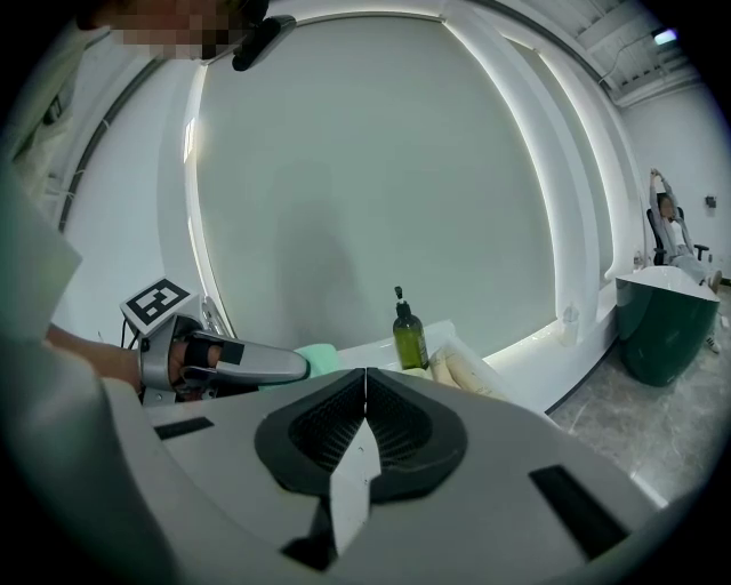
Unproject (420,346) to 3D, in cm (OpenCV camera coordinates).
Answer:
(10.5, 11.0, 31.4)

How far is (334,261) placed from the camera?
56.5 cm

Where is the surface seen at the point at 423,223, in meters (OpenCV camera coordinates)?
(0.196, -0.226, 0.555)

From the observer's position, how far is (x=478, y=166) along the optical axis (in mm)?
520

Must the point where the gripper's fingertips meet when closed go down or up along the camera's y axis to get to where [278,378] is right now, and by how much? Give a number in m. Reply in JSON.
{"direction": "down", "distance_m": 0.022}

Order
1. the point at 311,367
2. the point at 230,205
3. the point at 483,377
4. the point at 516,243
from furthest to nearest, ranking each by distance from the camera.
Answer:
the point at 516,243 → the point at 230,205 → the point at 483,377 → the point at 311,367

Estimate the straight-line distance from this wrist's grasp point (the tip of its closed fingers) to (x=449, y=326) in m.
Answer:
0.348

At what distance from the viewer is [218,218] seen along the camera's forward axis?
518 millimetres

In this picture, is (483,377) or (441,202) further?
(441,202)

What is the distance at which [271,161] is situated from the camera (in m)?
0.491

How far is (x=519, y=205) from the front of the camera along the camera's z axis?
0.546m

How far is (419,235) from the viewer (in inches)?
22.13

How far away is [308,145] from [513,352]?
1177 millimetres

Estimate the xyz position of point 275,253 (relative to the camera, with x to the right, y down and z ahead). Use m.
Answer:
(-0.311, -0.125, 0.551)

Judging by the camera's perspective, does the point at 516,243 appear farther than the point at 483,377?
Yes

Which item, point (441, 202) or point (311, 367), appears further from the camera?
point (441, 202)

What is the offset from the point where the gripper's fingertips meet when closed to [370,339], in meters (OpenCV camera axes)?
(0.024, 0.133, 0.513)

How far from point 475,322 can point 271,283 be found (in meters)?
0.798

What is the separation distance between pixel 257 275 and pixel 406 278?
0.529m

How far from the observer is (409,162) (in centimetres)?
51.6

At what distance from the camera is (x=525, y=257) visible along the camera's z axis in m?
0.585

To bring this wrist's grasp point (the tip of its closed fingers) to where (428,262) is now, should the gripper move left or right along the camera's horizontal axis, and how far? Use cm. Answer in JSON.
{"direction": "right", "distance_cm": 22.6}

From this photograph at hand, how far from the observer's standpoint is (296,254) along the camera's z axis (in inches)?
21.86

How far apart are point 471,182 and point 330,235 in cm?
56.2

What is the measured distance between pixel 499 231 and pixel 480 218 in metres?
0.105

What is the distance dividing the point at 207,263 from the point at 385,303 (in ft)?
2.356

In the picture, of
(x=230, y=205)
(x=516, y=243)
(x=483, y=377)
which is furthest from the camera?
(x=516, y=243)
